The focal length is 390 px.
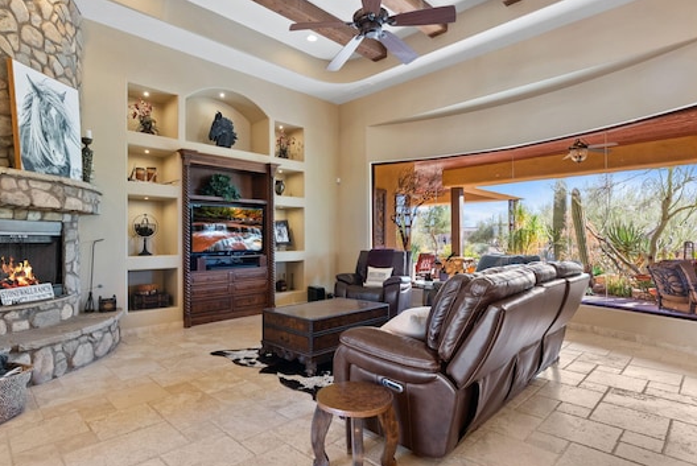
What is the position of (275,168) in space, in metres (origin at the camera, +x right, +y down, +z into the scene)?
(-1.26, -1.10, 6.59)

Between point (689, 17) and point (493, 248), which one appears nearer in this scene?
point (689, 17)

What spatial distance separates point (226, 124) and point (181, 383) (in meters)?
4.17

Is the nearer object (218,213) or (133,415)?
(133,415)

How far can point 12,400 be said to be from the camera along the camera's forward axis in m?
2.58

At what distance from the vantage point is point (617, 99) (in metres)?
4.96

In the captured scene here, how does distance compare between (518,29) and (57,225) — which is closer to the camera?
(57,225)

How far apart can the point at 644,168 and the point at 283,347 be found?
16.4 ft

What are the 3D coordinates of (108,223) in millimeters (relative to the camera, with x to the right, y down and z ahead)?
(-2995, -114, 4709)

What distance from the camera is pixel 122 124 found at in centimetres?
484

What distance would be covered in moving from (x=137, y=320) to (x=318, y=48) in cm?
488

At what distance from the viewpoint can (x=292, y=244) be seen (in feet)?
23.7

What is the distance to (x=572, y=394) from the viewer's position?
3.22m

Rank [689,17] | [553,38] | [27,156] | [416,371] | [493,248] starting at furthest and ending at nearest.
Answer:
[493,248], [553,38], [689,17], [27,156], [416,371]

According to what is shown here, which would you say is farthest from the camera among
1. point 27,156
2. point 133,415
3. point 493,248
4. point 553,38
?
point 493,248

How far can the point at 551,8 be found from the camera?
471 centimetres

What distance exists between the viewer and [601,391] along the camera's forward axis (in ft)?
10.8

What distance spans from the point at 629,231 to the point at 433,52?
3.58 meters

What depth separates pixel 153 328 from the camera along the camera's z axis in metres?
5.08

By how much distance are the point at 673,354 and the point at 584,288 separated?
2001mm

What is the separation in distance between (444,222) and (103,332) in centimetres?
558

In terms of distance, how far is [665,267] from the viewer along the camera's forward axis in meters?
4.90

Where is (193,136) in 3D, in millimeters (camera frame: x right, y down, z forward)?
(-2493, -1540, 6136)
